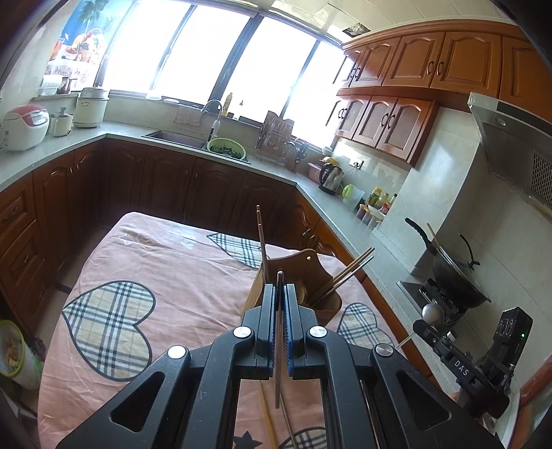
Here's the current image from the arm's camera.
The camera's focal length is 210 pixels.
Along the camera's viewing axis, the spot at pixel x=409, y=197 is 1.02 m out.
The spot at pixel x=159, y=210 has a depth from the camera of 1.41 m.
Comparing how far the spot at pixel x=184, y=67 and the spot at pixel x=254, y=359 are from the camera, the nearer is the spot at pixel x=254, y=359.
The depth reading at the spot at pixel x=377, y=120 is 1.29 m.
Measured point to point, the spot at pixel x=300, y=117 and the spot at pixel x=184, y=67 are 1.23 m apart.
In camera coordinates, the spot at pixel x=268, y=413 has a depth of 0.26 m.
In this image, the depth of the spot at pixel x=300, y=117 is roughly 1.84 m.
